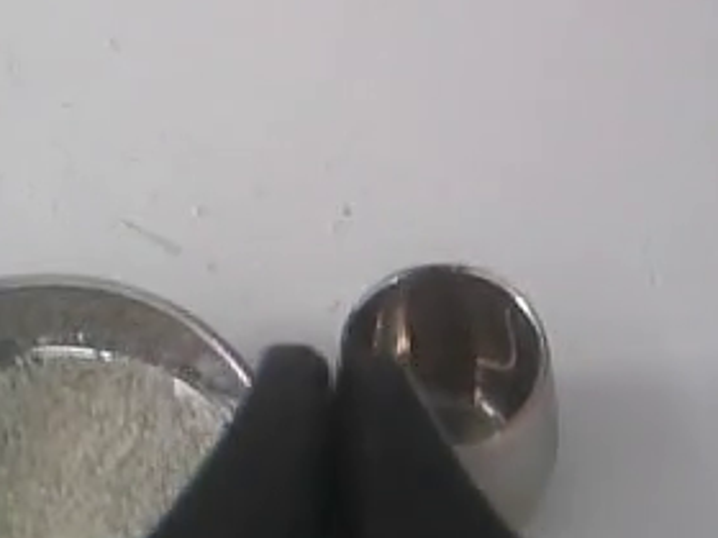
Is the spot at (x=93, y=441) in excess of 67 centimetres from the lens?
No.

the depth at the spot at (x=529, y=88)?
Around 23.2 inches.

